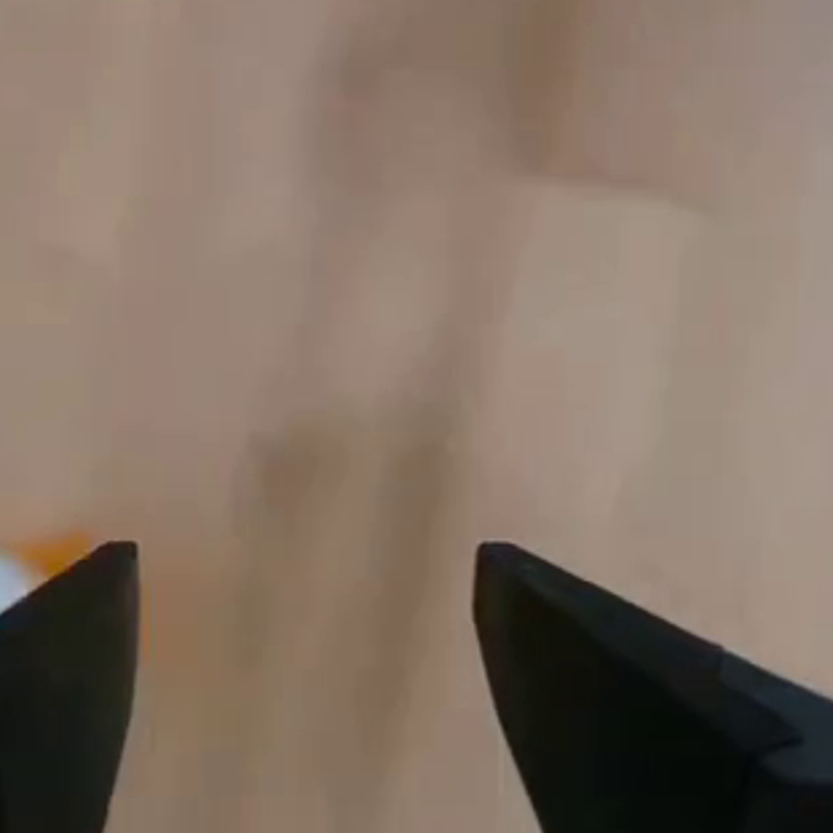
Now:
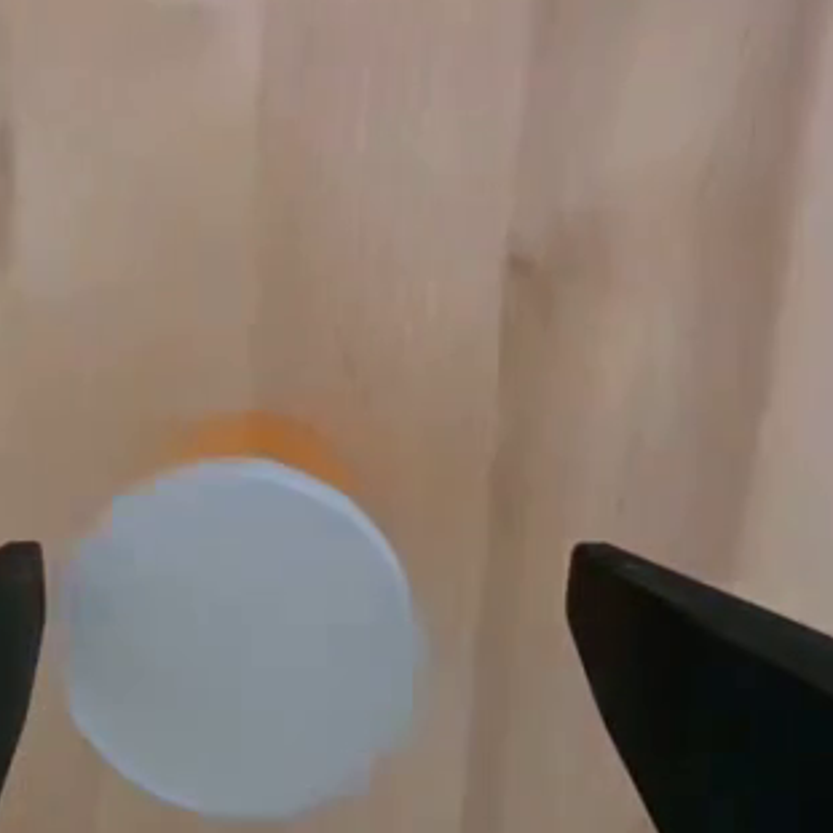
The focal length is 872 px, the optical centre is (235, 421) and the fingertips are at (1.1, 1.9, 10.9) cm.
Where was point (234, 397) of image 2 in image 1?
[53, 525]
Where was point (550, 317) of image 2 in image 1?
[276, 492]
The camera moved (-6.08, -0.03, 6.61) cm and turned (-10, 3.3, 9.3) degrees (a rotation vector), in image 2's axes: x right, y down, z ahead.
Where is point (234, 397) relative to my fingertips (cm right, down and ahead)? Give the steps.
In image 1: (53, 525)
Lens distortion: small
Corrected for the turn = (53, 525) rotated by (10, -3.3, -9.3) degrees = (9, 406)
Shift in x = 9 - 234 = -225 px
Pixels from centre = 9 - 235 = -226 px
Depth = (focal length * move right - pixels from centre * move ahead) / shift = (872 * (-6.08) - (-226) * 6.61) / (-225) = (-5301.76 - (-1493.86)) / (-225) = -3807.9 / (-225) = 16.9 cm
Right of the camera = (x - centre x) * depth / focal length = (234 - 235) * 16.9 / 872 = 0.0 cm
Down from the camera = (y - centre y) * depth / focal length = (397 - 421) * 16.9 / 872 = -0.5 cm
From the fingertips = (right, down, depth) - fingertips = (0.0, -0.5, 16.9) - (1.1, 1.9, 10.9) = (-1.1, -2.4, 6.0) cm
Between the fingers? no
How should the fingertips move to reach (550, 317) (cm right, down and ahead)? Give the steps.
In image 1: (276, 492)
Lens distortion: small
Corrected for the turn = (276, 492) rotated by (10, -3.3, -9.3) degrees = (224, 337)
Shift in x = 224 - 550 = -326 px
Pixels from centre = 224 - 235 = -11 px
Depth = (focal length * move right - pixels from centre * move ahead) / shift = (872 * (-6.08) - (-11) * 6.61) / (-326) = (-5301.76 - (-72.71)) / (-326) = -5229.05 / (-326) = 16.0 cm
Right of the camera = (x - centre x) * depth / focal length = (550 - 235) * 16.0 / 872 = 5.8 cm
Down from the camera = (y - centre y) * depth / focal length = (317 - 421) * 16.0 / 872 = -1.9 cm
From the fingertips = (right, down, depth) - fingertips = (5.8, -1.9, 16.0) - (1.1, 1.9, 10.9) = (4.7, -3.8, 5.1) cm
Between the fingers? no
